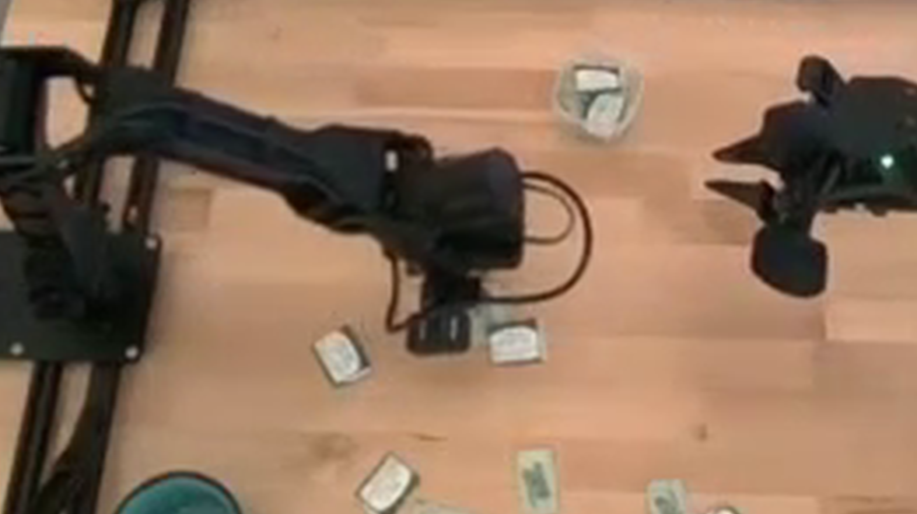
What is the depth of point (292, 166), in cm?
79.0
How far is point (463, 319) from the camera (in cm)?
95.1
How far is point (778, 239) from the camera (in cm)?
83.2
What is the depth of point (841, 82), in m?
0.890
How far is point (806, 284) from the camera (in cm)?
84.8
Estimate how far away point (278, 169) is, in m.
0.779
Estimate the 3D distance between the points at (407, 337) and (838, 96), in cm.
41.1
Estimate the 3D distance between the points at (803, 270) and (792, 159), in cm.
9.7
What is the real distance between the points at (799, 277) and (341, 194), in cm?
34.6
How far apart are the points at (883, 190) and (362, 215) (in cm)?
38.3
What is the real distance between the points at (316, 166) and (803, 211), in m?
0.368
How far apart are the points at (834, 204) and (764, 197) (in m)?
0.053
